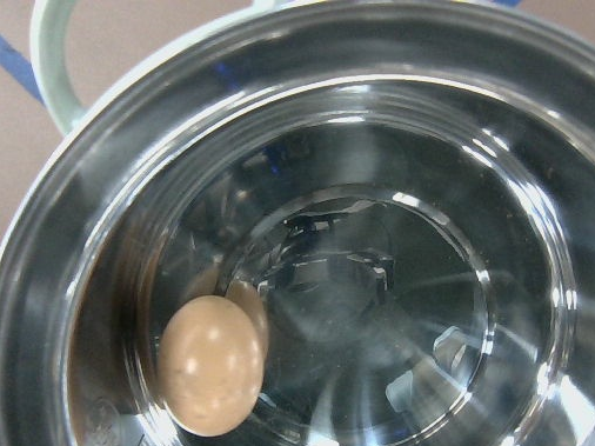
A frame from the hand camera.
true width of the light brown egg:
45 mm
